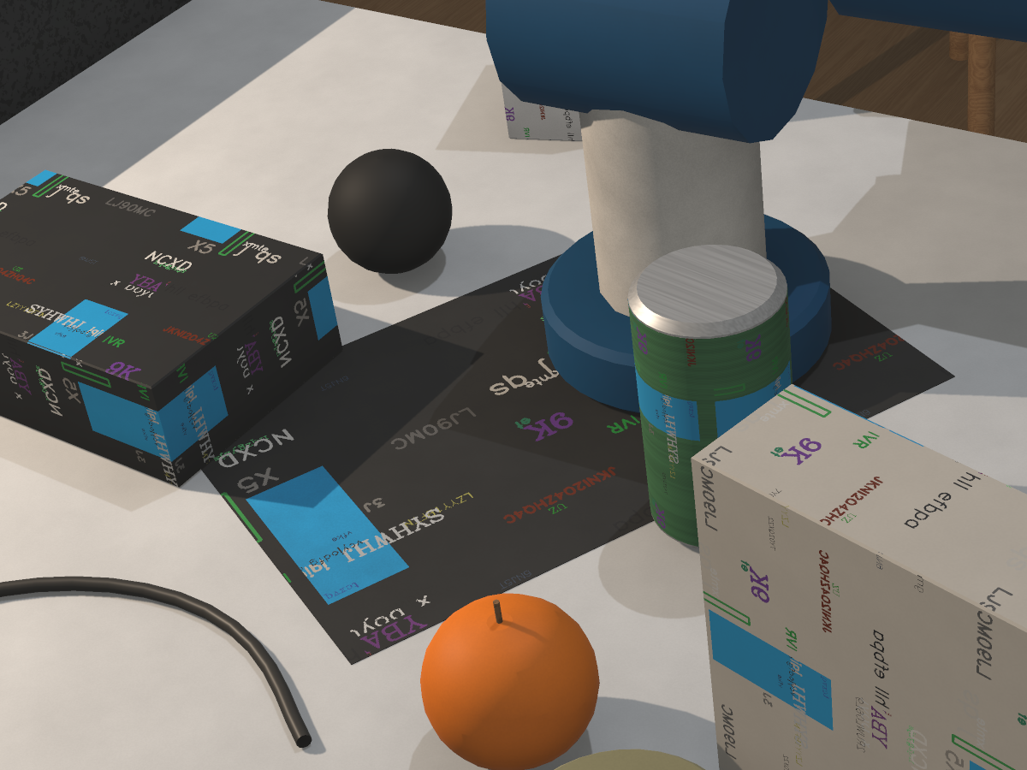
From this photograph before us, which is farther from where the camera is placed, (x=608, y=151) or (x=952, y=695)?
(x=608, y=151)

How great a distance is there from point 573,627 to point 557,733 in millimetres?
42

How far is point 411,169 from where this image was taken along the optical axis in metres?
1.08

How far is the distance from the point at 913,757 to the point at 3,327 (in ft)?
1.70

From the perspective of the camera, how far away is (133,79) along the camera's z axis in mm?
1341

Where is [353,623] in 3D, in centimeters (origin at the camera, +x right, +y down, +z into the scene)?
(-6.9, 10.3, 89.2)

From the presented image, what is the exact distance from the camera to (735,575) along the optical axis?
719mm

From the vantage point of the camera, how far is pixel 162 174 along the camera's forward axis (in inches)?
48.60

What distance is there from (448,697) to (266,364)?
0.927 feet

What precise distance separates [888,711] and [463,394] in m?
0.37

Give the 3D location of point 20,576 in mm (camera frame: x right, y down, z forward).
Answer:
(-226, 88, 947)

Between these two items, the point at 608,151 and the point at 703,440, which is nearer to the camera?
the point at 703,440

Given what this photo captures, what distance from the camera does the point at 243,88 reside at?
4.306 ft

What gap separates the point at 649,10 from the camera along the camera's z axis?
0.87 meters

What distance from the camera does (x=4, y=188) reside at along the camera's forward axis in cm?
124.5

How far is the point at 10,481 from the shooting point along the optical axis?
1.01 m

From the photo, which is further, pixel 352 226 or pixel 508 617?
pixel 352 226
